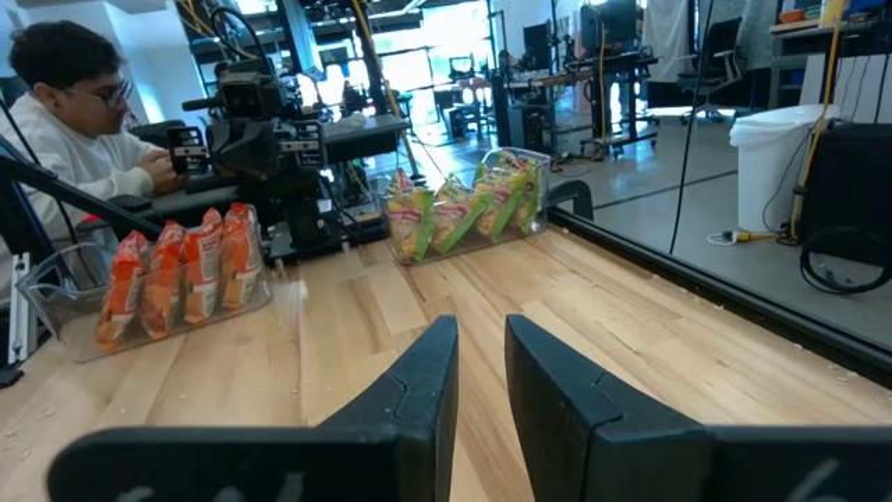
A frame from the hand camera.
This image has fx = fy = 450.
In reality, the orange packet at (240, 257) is 0.05 metres wide.
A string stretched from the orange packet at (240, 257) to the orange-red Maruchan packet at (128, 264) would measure 0.12 metres.
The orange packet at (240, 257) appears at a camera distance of 0.58 metres.
